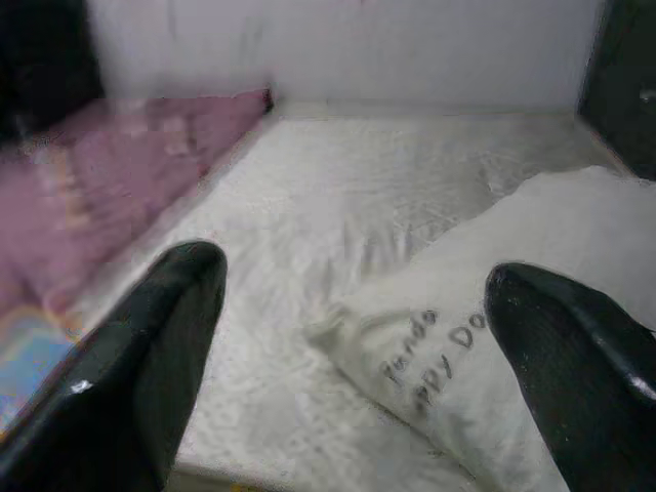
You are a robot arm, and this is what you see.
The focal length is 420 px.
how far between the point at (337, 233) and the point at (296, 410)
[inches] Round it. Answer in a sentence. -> The real-world distance between the point at (337, 233) and the point at (296, 410) is approximately 16 inches.
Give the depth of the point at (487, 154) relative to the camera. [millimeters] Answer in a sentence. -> In camera coordinates, the point at (487, 154) has a depth of 1152 millimeters.
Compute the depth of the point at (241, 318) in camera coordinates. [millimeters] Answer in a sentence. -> The range from the camera to the point at (241, 318) is 661 millimeters.
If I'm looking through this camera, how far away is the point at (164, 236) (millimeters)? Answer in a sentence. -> From the lens, the point at (164, 236) is about 898 millimeters away.
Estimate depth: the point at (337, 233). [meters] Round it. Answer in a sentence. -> The point at (337, 233) sits 0.86 meters from the camera.
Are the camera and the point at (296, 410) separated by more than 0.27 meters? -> Yes.
